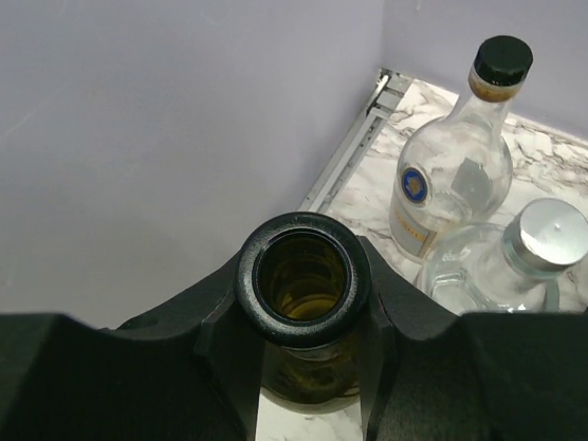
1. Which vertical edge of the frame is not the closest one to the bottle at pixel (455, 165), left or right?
left
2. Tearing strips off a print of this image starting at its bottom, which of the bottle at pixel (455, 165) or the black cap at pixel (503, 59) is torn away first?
the bottle
